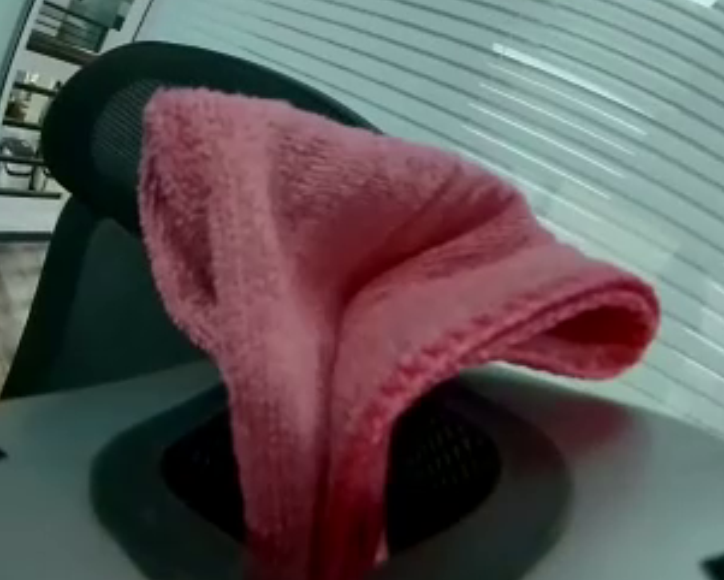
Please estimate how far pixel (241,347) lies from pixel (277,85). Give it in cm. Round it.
17cm.
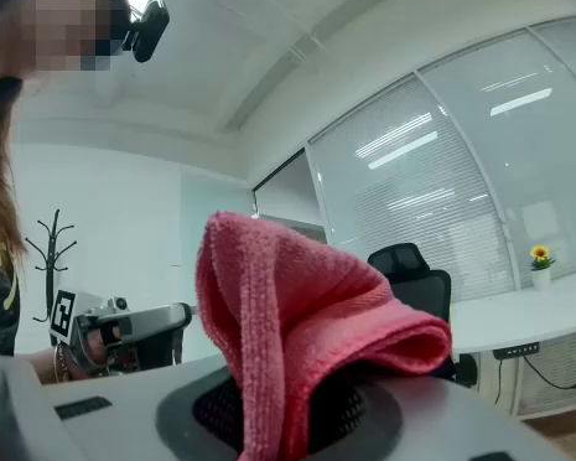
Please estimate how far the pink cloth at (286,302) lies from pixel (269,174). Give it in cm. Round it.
216cm.
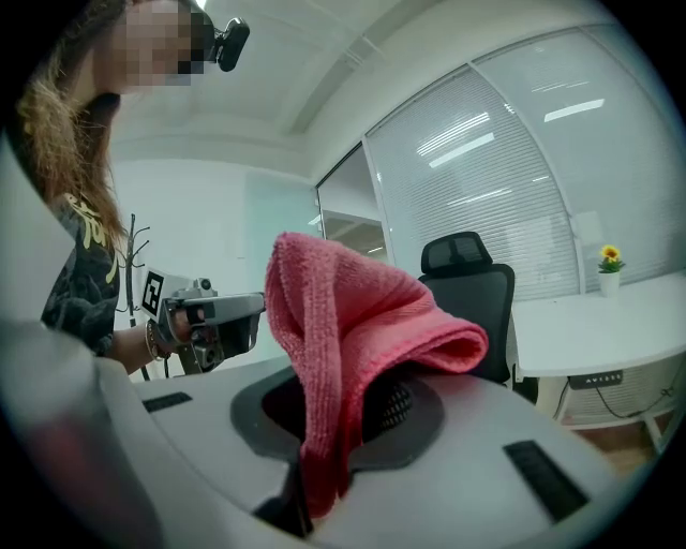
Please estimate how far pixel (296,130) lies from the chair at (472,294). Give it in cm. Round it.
300cm.
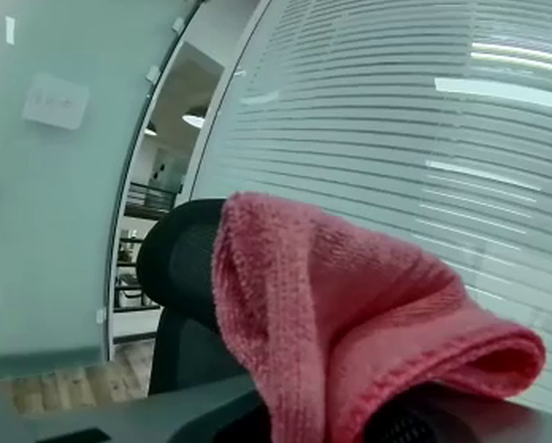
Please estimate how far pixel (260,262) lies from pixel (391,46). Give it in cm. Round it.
50cm.
